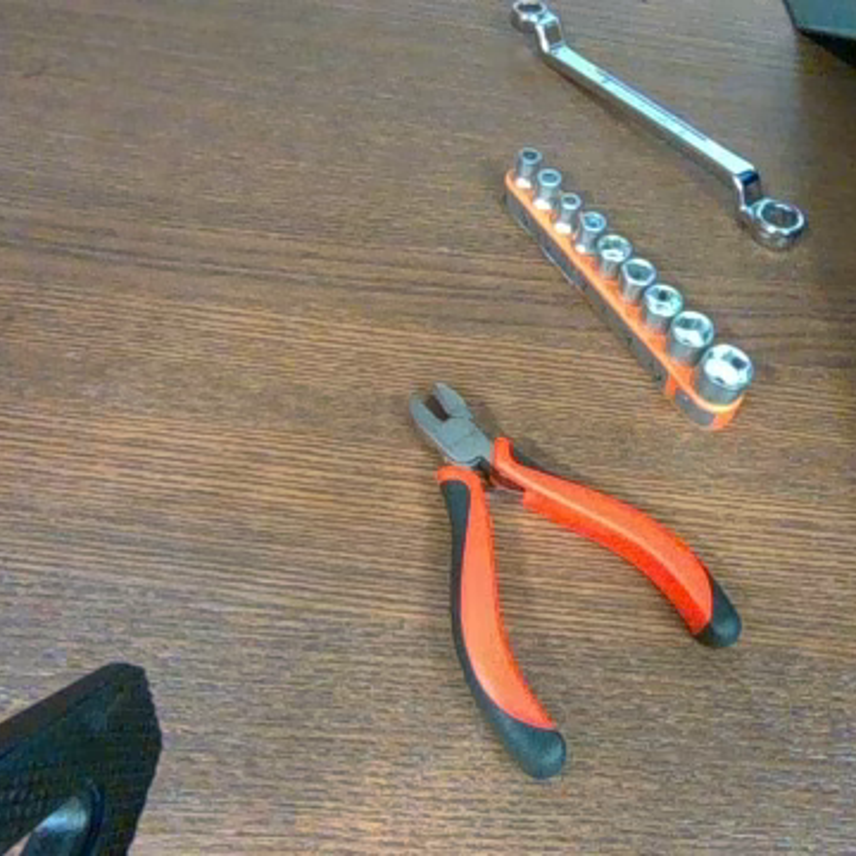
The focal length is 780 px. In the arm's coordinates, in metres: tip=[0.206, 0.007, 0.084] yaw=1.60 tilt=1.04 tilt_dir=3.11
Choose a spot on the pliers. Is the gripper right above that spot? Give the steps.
Pliers: at (483, 467)
Spot straight below the gripper: (473, 810)
Error right in the picture ≈ -0.001 m
Error up in the picture ≈ 0.086 m
Picture right, in the arm's axes = (cos(yaw), sin(yaw)) = (cos(1.60), sin(1.60)) = (-0.029, 1.000)
Picture up, in the arm's axes = (-sin(yaw), cos(yaw)) = (-1.000, -0.029)
Move = error right * picture right + error up * picture up = -0.001 * (-0.029, 1.000) + 0.086 * (-1.000, -0.029) = (-0.086, -0.003) m
Goal = tip + move = (0.206, 0.007) + (-0.086, -0.003) = (0.120, 0.004) m
Distance to move = sqrt((-0.086)^2 + (-0.003)^2) = 0.086 m
Lined up (within 0.02 m)? 0.086 >= 0.02, so no
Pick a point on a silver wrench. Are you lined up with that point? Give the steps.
Silver wrench: at (773, 222)
Spot straight below the gripper: (473, 810)
Error right in the picture ≈ 0.104 m
Error up in the picture ≈ 0.201 m
Picture right, in the arm's axes = (cos(yaw), sin(yaw)) = (cos(1.60), sin(1.60)) = (-0.029, 1.000)
Picture up, in the arm's axes = (-sin(yaw), cos(yaw)) = (-1.000, -0.029)
Move = error right * picture right + error up * picture up = 0.104 * (-0.029, 1.000) + 0.201 * (-1.000, -0.029) = (-0.204, 0.098) m
Goal = tip + move = (0.206, 0.007) + (-0.204, 0.098) = (0.002, 0.105) m
Distance to move = sqrt((-0.204)^2 + 0.098^2) = 0.226 m
Lined up (within 0.02 m)? 0.226 >= 0.02, so no
